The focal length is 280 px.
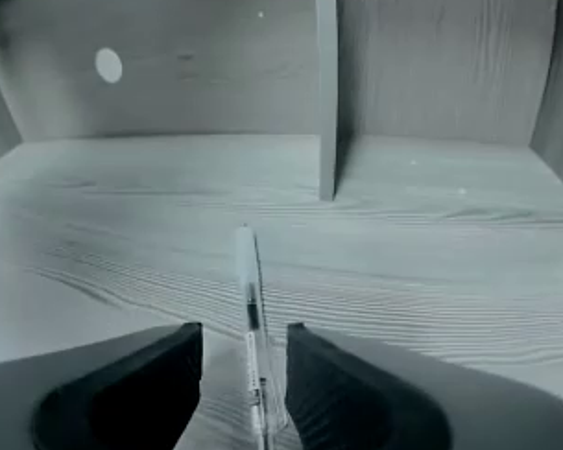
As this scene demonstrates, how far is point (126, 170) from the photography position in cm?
28.8

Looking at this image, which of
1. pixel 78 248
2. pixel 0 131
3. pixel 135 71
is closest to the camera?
pixel 78 248

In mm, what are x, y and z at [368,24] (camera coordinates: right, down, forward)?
(93, -195, 232)

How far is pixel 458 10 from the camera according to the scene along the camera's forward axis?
8.07 inches

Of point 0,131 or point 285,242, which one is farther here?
point 0,131

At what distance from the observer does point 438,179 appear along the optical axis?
0.239 metres

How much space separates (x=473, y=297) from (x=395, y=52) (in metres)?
0.236

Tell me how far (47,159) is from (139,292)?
1.174ft

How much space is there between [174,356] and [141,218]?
170mm

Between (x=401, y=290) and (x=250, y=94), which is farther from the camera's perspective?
(x=250, y=94)

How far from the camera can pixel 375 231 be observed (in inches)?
7.81

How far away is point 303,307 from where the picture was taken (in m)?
0.158

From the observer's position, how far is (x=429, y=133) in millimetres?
297

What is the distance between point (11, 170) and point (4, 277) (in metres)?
0.289

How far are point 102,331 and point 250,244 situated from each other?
0.111m

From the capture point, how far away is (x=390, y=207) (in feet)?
0.707

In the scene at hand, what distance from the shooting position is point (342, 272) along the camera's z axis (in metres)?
0.174

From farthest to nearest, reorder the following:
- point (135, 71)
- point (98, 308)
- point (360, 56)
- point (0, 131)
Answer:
point (0, 131) > point (135, 71) > point (360, 56) > point (98, 308)

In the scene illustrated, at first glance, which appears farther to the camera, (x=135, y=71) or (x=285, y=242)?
(x=135, y=71)

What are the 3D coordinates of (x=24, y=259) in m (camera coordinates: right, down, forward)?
(-0.223, 0.038, 0.186)

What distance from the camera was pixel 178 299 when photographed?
0.163 metres

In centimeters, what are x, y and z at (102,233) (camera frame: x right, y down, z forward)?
(-15.2, 1.1, 20.9)

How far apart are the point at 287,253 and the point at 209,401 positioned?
0.329ft
